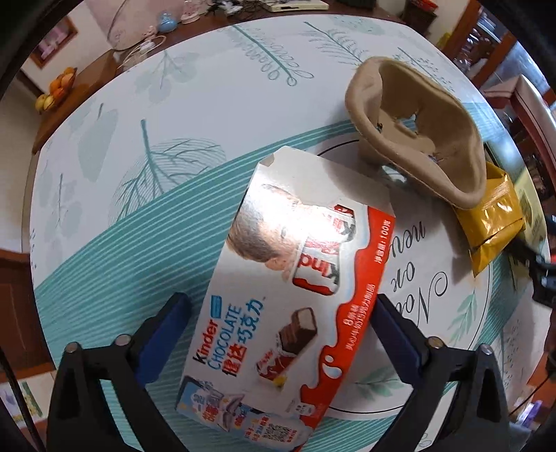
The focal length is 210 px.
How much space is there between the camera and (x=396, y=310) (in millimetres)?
86

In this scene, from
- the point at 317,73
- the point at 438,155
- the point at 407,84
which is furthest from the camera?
the point at 317,73

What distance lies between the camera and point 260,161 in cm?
11.6

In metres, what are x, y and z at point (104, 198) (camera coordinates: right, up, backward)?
(-0.126, 0.027, -0.118)

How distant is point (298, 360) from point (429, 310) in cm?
8.5

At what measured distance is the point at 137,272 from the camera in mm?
108

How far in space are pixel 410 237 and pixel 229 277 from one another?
0.345ft

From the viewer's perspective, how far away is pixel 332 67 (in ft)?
0.449

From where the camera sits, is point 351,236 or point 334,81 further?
point 334,81

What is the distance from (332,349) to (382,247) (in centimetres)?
5.7

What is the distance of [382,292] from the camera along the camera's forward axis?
105 mm

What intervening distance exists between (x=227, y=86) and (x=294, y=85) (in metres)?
0.051

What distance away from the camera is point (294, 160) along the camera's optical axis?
4.56 inches

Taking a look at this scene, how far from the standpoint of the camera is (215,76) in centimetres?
13.6

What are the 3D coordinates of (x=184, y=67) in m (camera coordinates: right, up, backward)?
(-0.087, 0.158, -0.141)

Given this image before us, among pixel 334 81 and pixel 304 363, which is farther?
pixel 334 81

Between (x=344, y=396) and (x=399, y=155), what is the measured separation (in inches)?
5.07

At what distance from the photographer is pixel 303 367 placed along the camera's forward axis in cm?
9.0

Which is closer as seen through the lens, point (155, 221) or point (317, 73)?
point (155, 221)

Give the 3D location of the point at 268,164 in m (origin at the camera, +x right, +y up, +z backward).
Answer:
(-0.005, 0.039, -0.115)

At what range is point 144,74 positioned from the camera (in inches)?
5.62

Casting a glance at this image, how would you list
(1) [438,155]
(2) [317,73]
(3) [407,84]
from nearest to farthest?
(3) [407,84]
(1) [438,155]
(2) [317,73]

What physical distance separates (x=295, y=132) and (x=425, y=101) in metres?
0.091
